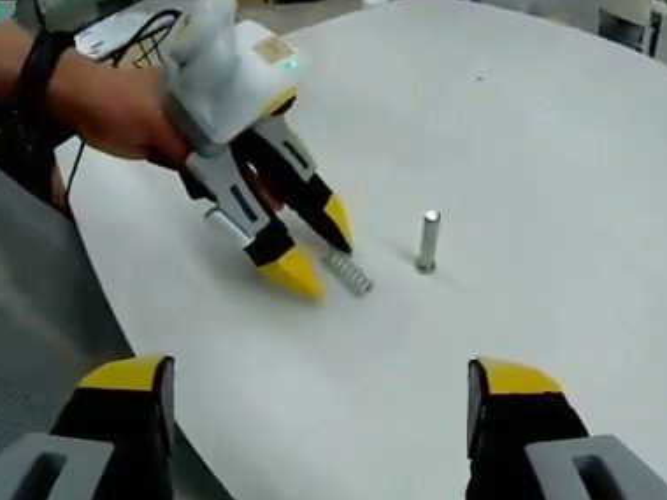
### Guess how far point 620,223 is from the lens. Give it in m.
0.294 m from the camera.

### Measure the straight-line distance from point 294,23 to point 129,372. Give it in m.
Around 4.250 m, point to point.

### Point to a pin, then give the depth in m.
429,242, 0.266 m

